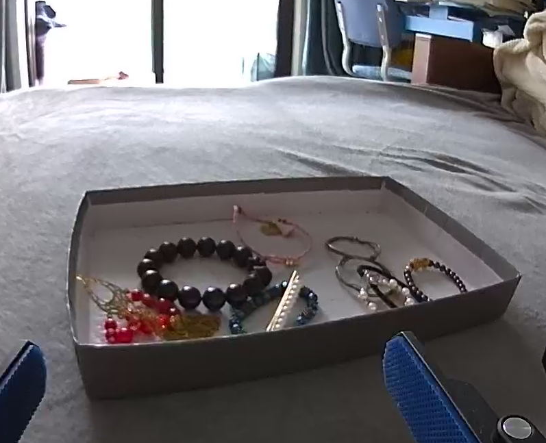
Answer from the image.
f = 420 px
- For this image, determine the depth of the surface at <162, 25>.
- 2.40 m.
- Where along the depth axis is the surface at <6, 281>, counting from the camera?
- 0.25 m.
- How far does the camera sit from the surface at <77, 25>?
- 2.46 m.
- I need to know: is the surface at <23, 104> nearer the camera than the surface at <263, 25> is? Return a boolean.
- True
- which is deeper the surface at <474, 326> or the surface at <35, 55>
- The surface at <35, 55>.
